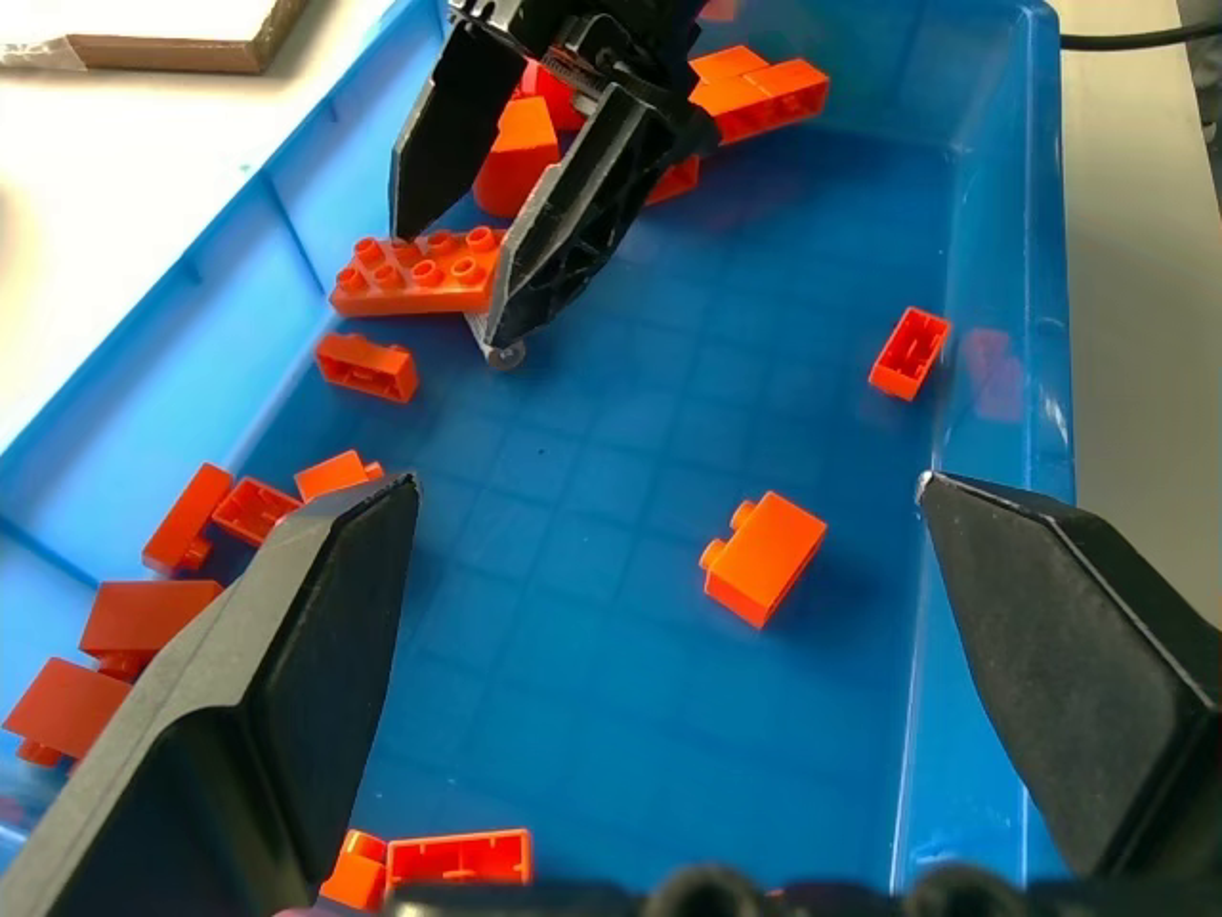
Query: what depth is the orange brick located at [753, 572] at
I need it in inches.
Result: 7.5in.
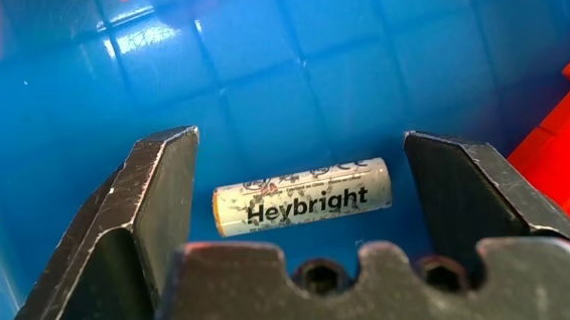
Query: what depth is the large shallow bright-blue plastic bin located at [329, 22] at
I need it in inches.
Result: 4.2in.
